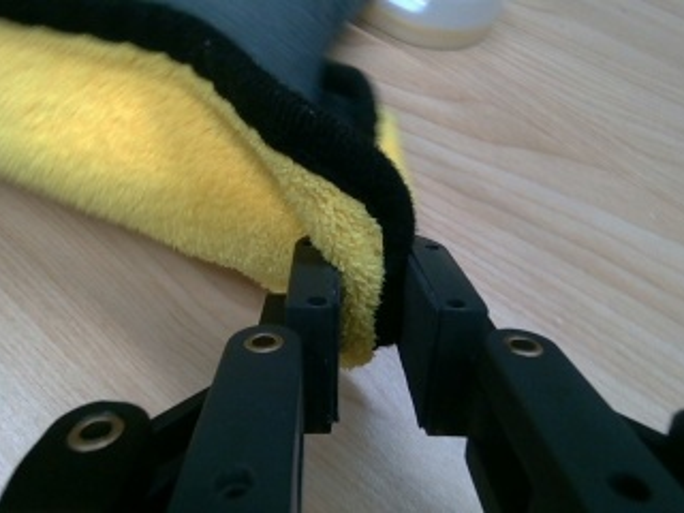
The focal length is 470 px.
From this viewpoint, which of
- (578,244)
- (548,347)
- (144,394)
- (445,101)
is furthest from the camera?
(445,101)

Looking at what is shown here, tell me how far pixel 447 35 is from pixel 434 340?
177 millimetres

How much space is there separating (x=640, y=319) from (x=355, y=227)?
0.112 m

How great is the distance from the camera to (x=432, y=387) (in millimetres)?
77

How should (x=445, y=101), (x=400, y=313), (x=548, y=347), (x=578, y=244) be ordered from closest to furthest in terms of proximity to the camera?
(x=548, y=347) → (x=400, y=313) → (x=578, y=244) → (x=445, y=101)

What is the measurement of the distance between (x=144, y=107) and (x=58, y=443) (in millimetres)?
102

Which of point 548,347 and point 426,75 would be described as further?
point 426,75

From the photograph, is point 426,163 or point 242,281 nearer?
point 242,281

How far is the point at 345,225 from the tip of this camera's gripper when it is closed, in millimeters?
25

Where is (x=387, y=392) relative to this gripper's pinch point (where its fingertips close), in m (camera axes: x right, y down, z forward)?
(0.007, 0.030, 0.013)

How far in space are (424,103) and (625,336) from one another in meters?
0.112

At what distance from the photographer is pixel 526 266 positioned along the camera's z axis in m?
0.155

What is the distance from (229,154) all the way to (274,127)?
0.024 m

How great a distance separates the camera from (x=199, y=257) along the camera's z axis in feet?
0.436

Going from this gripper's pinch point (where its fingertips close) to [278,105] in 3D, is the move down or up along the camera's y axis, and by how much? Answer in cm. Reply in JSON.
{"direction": "up", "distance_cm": 3.7}

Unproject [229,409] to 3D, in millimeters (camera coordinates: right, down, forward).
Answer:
(-14, 19, 56)

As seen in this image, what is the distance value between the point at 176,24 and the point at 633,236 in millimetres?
163

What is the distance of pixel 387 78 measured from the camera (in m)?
0.197

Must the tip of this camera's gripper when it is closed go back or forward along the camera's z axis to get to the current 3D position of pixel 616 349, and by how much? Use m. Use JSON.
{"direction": "forward", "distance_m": 0.030}

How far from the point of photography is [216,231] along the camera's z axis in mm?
114

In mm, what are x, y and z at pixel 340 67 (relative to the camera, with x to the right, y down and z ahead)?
(-1, -71, 173)

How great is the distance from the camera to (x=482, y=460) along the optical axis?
7.1 centimetres

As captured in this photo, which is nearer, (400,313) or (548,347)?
(548,347)

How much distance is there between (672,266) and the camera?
164mm

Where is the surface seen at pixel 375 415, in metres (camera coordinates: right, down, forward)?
(0.009, 0.041, 0.121)

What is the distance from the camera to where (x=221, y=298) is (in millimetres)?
130

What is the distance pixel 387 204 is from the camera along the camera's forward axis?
9.1cm
